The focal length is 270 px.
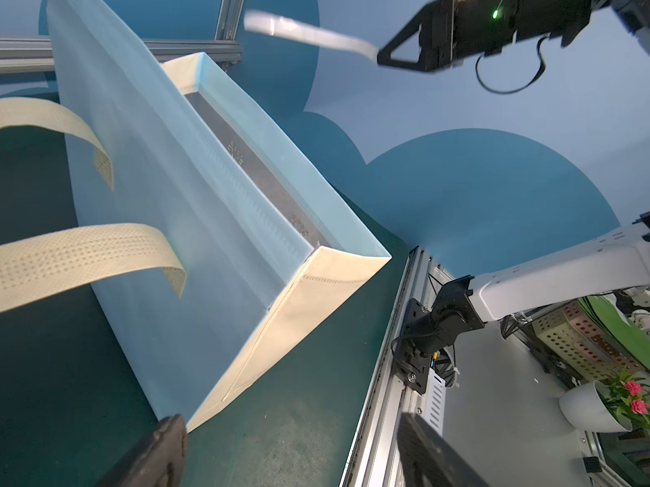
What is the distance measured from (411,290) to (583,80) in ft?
1.479

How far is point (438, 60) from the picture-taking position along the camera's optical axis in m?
0.360

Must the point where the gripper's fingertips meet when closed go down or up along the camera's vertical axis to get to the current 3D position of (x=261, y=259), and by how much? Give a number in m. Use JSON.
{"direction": "up", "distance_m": 0.049}

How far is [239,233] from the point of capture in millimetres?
109

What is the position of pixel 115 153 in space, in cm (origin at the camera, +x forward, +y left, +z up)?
(15.2, 12.5, 5.0)

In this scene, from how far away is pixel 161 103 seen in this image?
11.9cm

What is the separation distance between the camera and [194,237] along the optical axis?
126 millimetres

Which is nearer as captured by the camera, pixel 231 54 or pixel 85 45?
pixel 85 45

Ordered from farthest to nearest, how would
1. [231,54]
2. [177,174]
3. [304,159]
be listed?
[231,54]
[304,159]
[177,174]

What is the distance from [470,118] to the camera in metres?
0.619

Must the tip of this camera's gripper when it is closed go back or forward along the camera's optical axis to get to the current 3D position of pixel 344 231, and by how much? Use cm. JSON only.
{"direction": "forward", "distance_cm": 9.3}

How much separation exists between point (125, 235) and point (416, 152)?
2.207 feet

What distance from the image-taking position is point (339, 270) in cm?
13.2

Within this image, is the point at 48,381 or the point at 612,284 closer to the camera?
the point at 48,381

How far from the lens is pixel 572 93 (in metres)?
0.552

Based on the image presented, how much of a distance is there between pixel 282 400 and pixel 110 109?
0.338m

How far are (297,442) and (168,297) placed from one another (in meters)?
0.269

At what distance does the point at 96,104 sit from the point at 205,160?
100 mm

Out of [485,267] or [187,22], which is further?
[485,267]

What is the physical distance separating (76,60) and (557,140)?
0.735 meters

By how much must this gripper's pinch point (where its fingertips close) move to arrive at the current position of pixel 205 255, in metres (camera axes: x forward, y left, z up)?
(0.032, 0.047, 0.049)

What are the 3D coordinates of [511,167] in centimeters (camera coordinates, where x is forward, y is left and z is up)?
(63.1, -38.6, 14.8)

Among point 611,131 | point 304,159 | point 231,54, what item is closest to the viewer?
point 304,159

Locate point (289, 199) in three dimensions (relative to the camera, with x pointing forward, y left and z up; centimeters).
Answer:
(19.9, 2.7, 3.0)

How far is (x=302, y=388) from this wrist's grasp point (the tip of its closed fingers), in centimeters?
30.9

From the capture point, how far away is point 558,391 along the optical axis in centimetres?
73.8

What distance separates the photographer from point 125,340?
9.99 inches
